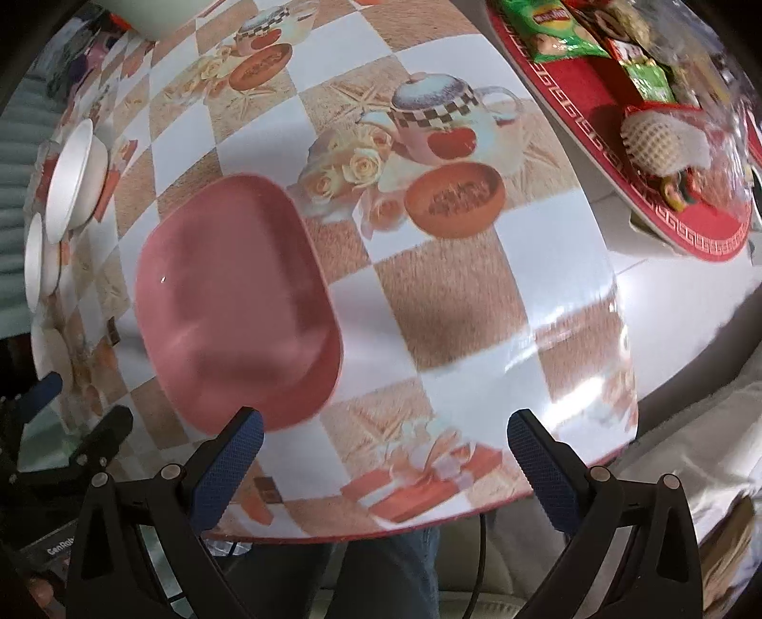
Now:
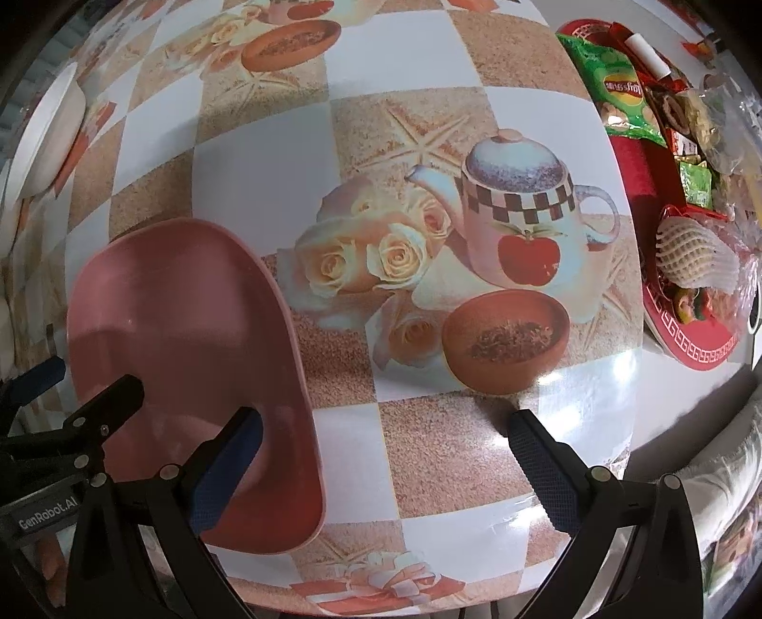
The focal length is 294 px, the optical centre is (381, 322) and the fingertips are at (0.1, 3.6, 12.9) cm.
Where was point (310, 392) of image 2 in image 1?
[324, 271]
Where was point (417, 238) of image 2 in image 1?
[372, 153]
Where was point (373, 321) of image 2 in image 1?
[357, 210]
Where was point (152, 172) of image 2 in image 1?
[188, 171]
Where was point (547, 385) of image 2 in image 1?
[501, 225]
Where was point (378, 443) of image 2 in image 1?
[381, 300]
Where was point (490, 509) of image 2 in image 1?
[497, 352]
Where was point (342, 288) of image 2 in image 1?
[332, 196]
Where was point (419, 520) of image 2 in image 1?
[435, 373]
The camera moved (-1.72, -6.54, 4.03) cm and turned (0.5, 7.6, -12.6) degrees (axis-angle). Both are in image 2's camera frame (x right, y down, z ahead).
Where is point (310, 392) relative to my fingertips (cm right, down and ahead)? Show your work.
Match in image 1: (324, 271)
Lens distortion: small
Corrected for the turn = (324, 271) rotated by (-0.5, -7.6, 12.6) degrees = (296, 256)
Shift in y = 256 - 392 = -136 px
Pixels from centre = 256 - 322 = -66 px
Depth = (focal length · move down - pixels from centre · move ahead) / shift = (294 · (-6.54) - (-66) · 4.03) / (-136) = (-1922.76 - (-265.98)) / (-136) = -1656.78 / (-136) = 12.2 cm
Right of the camera = (x - centre x) · depth / focal length = (310 - 381) · 12.2 / 294 = -2.9 cm
Down from the camera = (y - centre y) · depth / focal length = (392 - 322) · 12.2 / 294 = 2.9 cm
From the fingertips = (right, down, depth) - fingertips = (-2.9, 2.9, 12.2) - (0.1, 3.6, 12.9) = (-3.0, -0.7, -0.7) cm
If I closed now, would that point be between the fingertips? maybe
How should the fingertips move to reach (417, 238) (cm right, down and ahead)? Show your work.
Match in image 1: (372, 153)
Lens distortion: too large to triangulate
Estimated depth ≈ 11.0 cm
Right of the camera ≈ 1.4 cm
Down from the camera ≈ -3.3 cm
From the fingertips = (right, down, depth) - fingertips = (1.4, -3.3, 11.0) - (0.1, 3.6, 12.9) = (1.3, -6.9, -1.9) cm
If I closed now, would that point be between the fingertips? no
